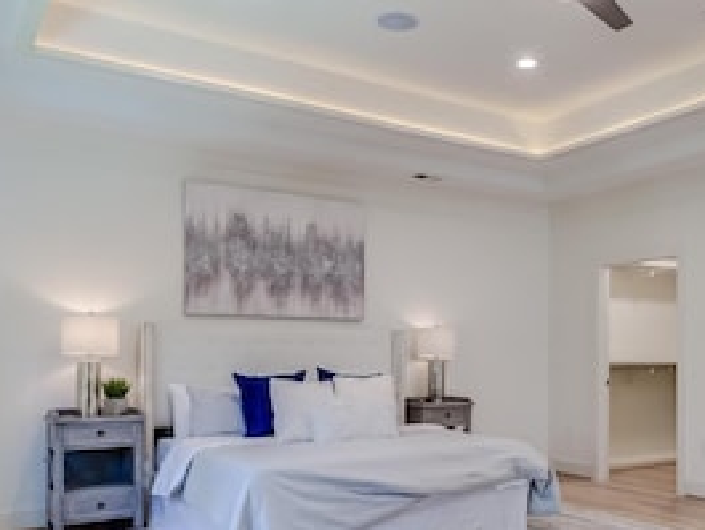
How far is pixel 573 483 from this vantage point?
6577 millimetres

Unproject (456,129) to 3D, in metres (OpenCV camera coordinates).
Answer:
(0.83, -1.02, 6.08)

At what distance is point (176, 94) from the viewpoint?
5.12 metres

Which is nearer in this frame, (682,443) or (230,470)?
(230,470)

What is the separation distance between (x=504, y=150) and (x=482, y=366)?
79.6 inches

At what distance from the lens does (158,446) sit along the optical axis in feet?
17.5

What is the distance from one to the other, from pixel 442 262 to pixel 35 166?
10.5 ft

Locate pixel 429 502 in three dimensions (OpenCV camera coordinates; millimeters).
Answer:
(439, 1339, 4209)

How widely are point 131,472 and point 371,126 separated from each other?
2.83m

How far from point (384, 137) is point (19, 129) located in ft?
7.64

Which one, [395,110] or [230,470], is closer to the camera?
[230,470]

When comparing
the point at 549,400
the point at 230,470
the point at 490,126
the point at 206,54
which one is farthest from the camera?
the point at 549,400

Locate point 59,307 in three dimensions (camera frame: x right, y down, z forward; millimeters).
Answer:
(-1865, 319, 5470)

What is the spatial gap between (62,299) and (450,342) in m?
2.90

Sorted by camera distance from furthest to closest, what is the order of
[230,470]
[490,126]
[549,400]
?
[549,400] > [490,126] > [230,470]

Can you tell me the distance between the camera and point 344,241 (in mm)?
6408

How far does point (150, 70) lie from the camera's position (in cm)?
494

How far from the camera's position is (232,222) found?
236 inches

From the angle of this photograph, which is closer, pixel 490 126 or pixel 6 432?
pixel 6 432

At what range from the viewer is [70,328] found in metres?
5.08

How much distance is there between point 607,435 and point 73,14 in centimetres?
537

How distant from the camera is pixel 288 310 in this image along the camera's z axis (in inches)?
241

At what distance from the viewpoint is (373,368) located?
20.8 ft
